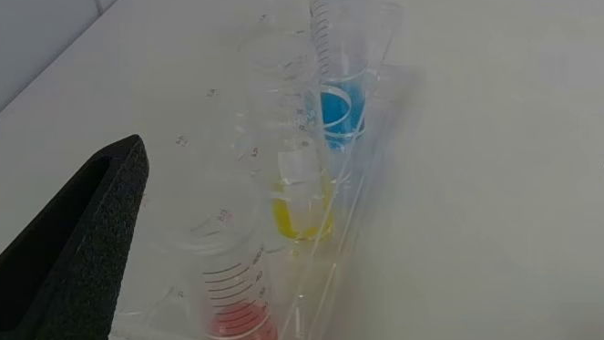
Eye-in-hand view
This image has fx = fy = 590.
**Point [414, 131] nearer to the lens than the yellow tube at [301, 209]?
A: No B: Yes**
A

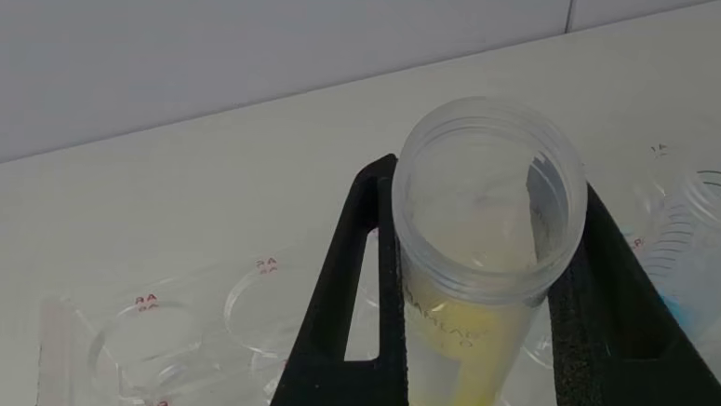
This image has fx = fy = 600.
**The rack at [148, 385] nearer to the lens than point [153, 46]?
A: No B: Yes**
B

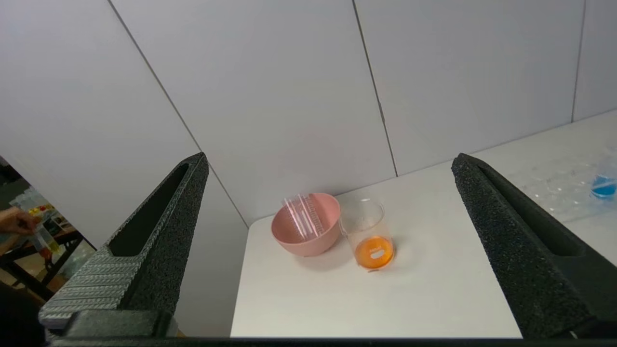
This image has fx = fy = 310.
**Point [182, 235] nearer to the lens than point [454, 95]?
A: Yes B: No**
A

